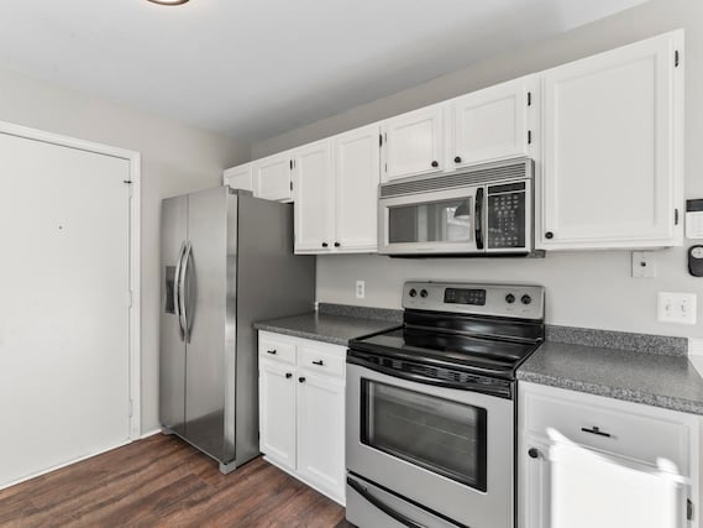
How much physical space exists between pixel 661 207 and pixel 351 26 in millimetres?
1613

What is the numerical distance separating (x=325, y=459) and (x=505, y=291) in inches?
55.3

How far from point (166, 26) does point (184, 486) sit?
260 cm

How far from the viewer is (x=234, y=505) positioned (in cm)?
205

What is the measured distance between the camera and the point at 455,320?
220 centimetres

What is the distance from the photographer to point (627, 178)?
5.06 feet

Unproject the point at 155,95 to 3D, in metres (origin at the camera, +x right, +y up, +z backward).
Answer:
(-1.41, 1.21, -2.57)

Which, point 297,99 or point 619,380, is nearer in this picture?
point 619,380

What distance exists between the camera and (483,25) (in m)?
1.89

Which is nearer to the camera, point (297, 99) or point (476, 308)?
point (476, 308)

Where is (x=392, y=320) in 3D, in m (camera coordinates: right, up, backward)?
(0.28, -0.40, -2.57)

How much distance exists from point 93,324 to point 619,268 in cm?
325

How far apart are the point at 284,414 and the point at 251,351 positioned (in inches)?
18.5

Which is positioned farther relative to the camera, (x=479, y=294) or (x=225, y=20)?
(x=479, y=294)

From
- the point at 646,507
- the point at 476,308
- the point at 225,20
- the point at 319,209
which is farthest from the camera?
the point at 319,209

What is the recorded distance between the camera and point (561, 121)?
168 cm

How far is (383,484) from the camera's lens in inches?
71.4

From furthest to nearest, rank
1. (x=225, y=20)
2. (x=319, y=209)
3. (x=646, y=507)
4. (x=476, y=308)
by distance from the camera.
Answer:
(x=319, y=209) > (x=476, y=308) > (x=225, y=20) > (x=646, y=507)

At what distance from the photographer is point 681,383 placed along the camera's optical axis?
1.31 m

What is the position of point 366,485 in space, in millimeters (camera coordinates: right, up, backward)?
(73, -1138, -1882)

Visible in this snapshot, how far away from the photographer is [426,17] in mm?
1822

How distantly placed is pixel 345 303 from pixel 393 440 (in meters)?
1.22

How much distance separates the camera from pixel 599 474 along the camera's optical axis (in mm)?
1316
